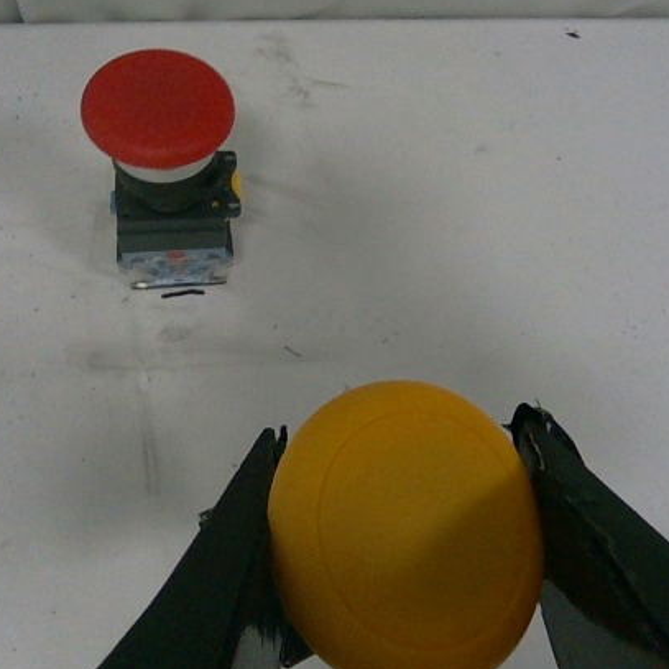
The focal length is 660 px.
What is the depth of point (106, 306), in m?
0.22
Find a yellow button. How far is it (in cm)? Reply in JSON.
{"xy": [405, 513], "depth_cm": 8.1}
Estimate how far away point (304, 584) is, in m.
0.08
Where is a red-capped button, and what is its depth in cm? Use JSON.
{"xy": [156, 106], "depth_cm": 16.7}
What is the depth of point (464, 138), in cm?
27.6
